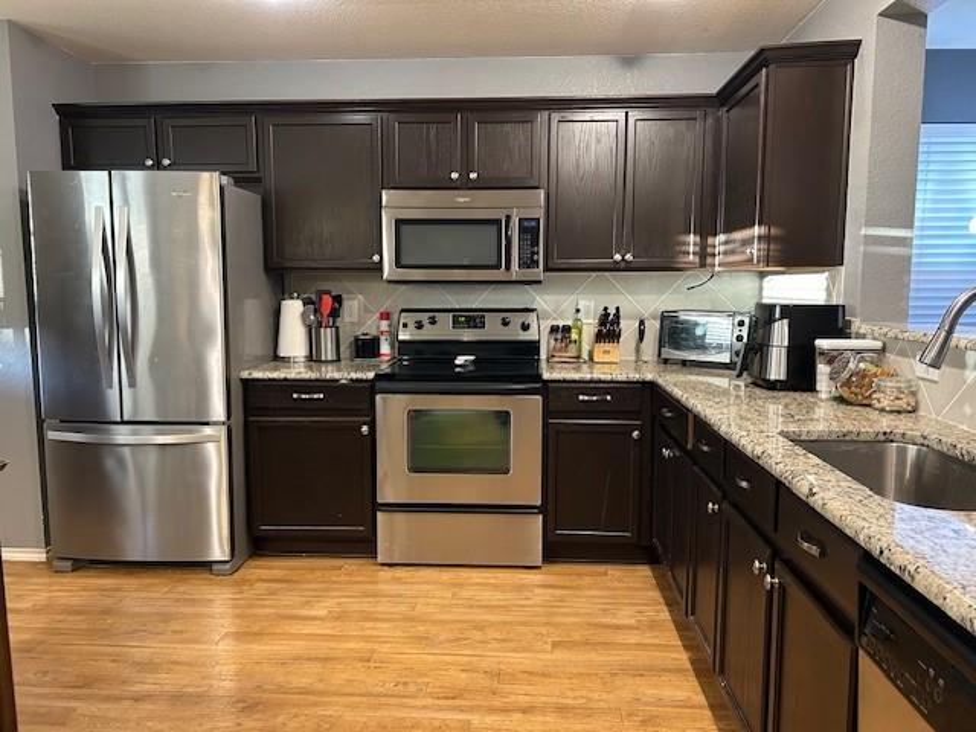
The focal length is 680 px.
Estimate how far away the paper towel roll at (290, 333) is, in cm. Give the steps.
Opposite edges: (292, 297), (292, 361)
Actual size ≈ 32.9 cm
Size in the image = 361 - 297 = 64 px
Distance = focal length × actual size / size in the image = 680 × 32.9 / 64 = 349.6 cm
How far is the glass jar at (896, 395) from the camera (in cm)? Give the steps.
Opposite edges: (871, 395), (917, 395)
Actual size ≈ 14.6 cm
Size in the image = 917 - 871 = 46 px
Distance = focal length × actual size / size in the image = 680 × 14.6 / 46 = 215.8 cm
